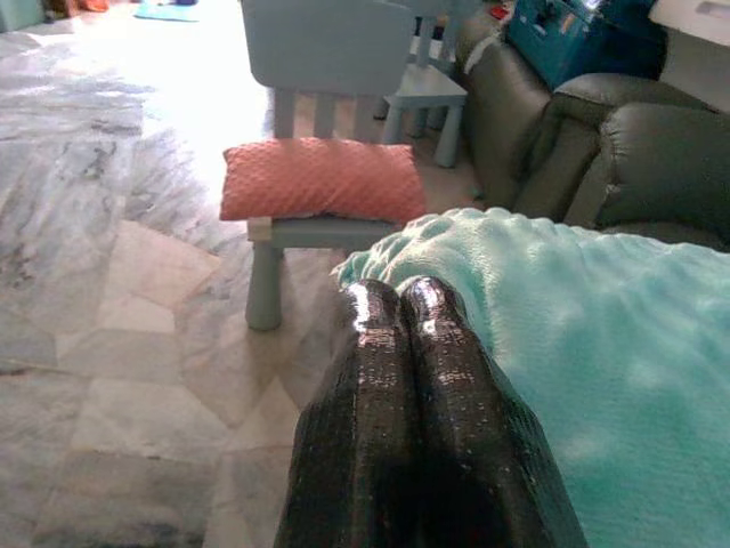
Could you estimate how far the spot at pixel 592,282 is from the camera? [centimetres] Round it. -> 13 cm from the camera.
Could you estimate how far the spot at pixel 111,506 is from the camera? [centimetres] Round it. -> 84 cm from the camera.
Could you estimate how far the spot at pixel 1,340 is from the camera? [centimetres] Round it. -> 105 cm from the camera.
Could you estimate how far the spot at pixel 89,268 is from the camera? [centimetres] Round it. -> 124 cm from the camera.
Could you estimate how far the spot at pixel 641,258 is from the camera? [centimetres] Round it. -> 16 cm from the camera.
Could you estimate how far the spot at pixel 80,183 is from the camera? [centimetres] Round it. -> 150 cm from the camera.
